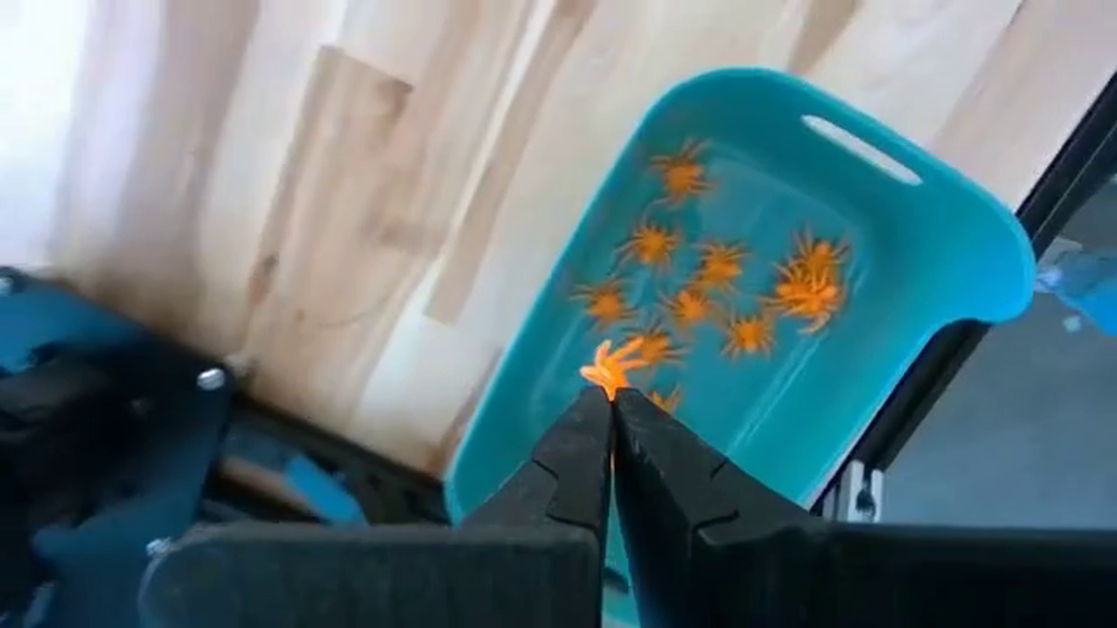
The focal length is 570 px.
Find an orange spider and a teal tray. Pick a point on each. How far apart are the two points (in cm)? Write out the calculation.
Orange spider: pixel (603, 295), depth ~ 27.0 cm
Teal tray: pixel (808, 168), depth ~ 23.4 cm
Gap in the image plane ~ 9.8 cm
Depth gap = 27.0 - 23.4 = 3.6 cm
Total distance = sqrt(gap in the image plane**2 + depth gap**2) = sqrt(9.8**2 + 3.6**2) = 10.4 cm
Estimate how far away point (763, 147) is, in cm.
23.7
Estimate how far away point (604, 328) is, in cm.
27.5
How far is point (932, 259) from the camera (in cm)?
21.9
